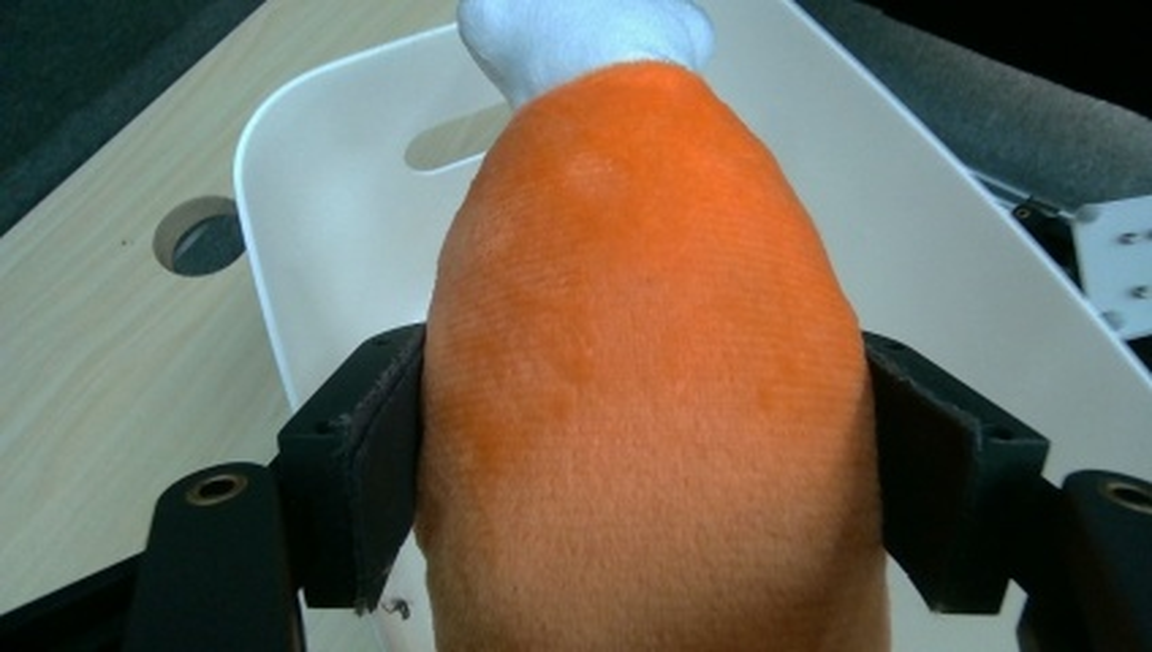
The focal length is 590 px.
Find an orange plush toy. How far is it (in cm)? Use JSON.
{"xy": [650, 506], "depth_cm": 6.5}
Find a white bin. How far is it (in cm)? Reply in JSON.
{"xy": [955, 283], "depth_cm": 18.6}
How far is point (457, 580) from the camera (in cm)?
6.9
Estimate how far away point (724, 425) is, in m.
0.07
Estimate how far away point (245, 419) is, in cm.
27.3
